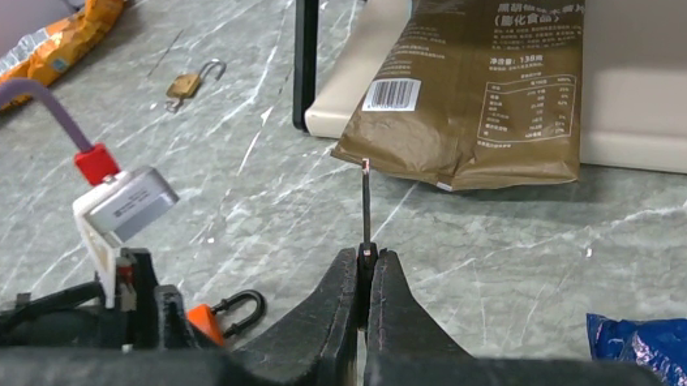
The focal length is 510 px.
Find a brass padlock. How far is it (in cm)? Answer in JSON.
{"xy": [184, 88], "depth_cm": 63.5}
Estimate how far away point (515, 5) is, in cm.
45.5
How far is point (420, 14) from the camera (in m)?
0.476
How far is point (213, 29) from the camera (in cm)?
71.3
